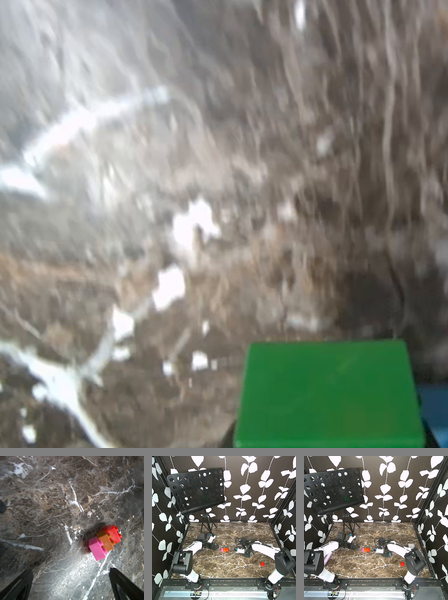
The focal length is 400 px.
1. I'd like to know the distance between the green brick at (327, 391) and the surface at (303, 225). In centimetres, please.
5.5
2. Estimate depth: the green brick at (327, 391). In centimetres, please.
7.2
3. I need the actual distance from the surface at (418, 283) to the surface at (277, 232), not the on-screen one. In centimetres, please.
5.0
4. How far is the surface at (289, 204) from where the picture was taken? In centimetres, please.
11.7
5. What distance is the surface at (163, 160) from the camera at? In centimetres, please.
11.6
